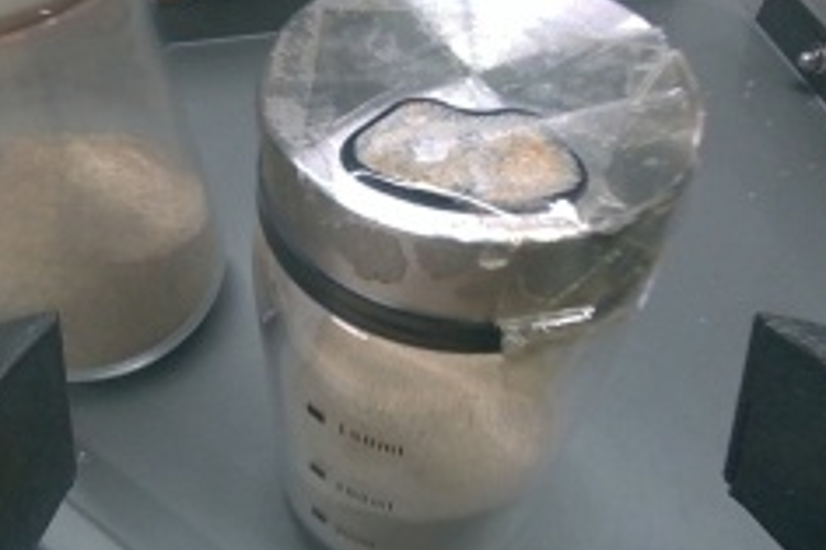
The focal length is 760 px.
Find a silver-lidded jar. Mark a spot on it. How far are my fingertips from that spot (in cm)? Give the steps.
Where the fingertips would meet: at (391, 339), depth ≈ 11.2 cm
Silver-lidded jar: at (484, 113), depth ≈ 8.2 cm
Forward = object depth − fingertip depth = 8.2 − 11.2 = -3.0 cm
Right of the fingertips ≈ 0.8 cm
Down from the fingertips ≈ -2.6 cm
Straight-line distance = √(forward² + right² + down²) = √((-3.0)² + 0.8² + (-2.6)²) = 4.0 cm
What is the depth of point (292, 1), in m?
0.256
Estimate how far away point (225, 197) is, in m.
0.213
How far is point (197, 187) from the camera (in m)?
0.164
